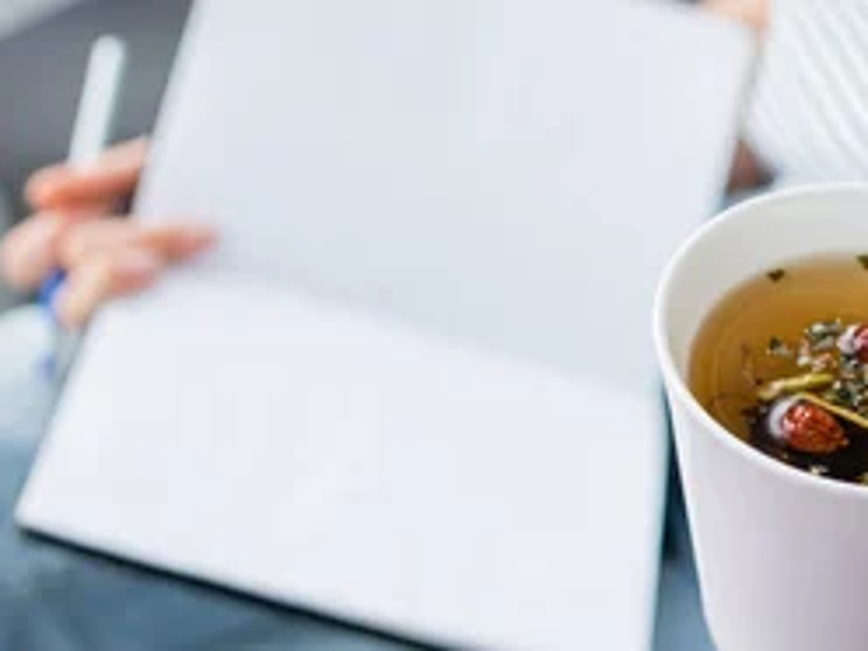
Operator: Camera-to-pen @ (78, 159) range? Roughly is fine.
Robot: The camera is 4 feet from the pen @ (78, 159).
